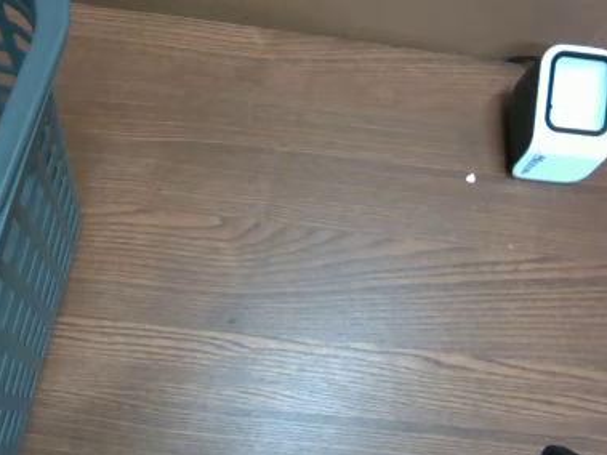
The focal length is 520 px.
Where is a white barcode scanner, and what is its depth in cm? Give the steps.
Location: (562, 106)
Endpoints: (555, 182), (569, 45)
Apparent size = sqrt((569 - 555)**2 + (182 - 45)**2) = 138 px
Physical size ~ 14.3 cm
Depth = focal length * physical size / apparent size = 520 * 14.3 / 138 = 53.9 cm
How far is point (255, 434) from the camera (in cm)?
49.5
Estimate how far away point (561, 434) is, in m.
0.52
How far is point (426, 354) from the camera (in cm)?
53.2
